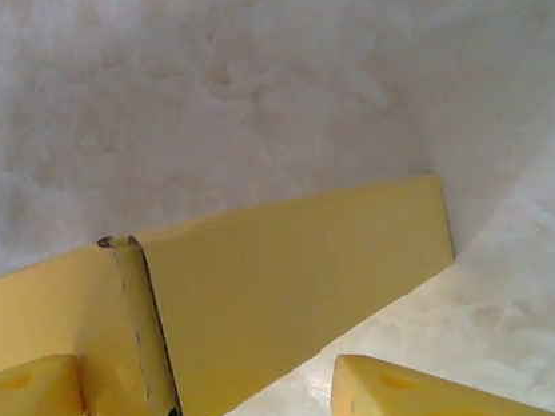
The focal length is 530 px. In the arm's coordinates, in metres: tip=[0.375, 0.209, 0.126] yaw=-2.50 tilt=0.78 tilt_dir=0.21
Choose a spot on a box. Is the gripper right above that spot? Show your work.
Box: at (286, 299)
Where the gripper would land: (209, 381)
Error right in the image ≈ 0.001 m
Error up in the image ≈ 0.010 m
Image right, in the arm's axes = (cos(yaw), sin(yaw)) = (cos(-2.50), sin(-2.50)) = (-0.801, -0.598)
Image up, in the arm's axes = (-sin(yaw), cos(yaw)) = (0.598, -0.801)
Move = error right · image right + error up · image up = 0.001 · (-0.801, -0.598) + 0.010 · (0.598, -0.801) = (0.005, -0.009) m
New position = tip + move = (0.375, 0.209) + (0.005, -0.009) = (0.380, 0.200) m
Distance to move = √(0.005² + (-0.009)²) = 0.010 m
Lined up (within 0.02 m)? 0.010 < 0.02, so yes
